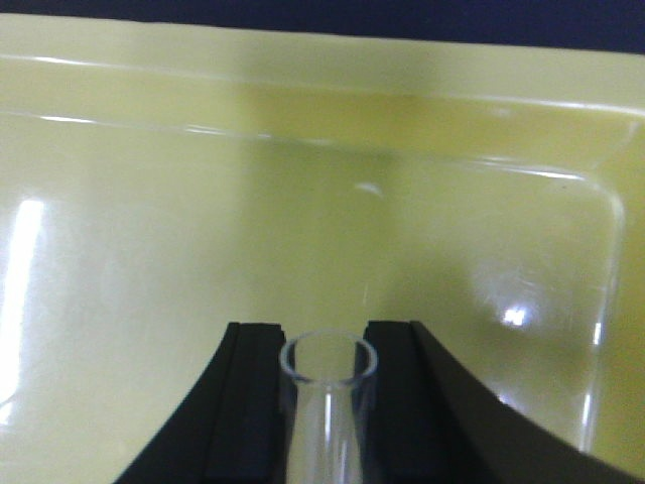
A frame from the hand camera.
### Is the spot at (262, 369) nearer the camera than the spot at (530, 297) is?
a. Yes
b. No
a

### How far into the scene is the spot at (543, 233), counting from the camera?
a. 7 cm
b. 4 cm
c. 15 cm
c

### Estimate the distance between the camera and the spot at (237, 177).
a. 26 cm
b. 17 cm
b

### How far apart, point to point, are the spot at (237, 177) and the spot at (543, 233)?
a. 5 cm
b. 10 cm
b

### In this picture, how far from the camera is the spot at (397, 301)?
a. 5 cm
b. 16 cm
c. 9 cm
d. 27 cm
b

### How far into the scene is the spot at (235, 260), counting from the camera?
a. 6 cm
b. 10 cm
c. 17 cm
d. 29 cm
c

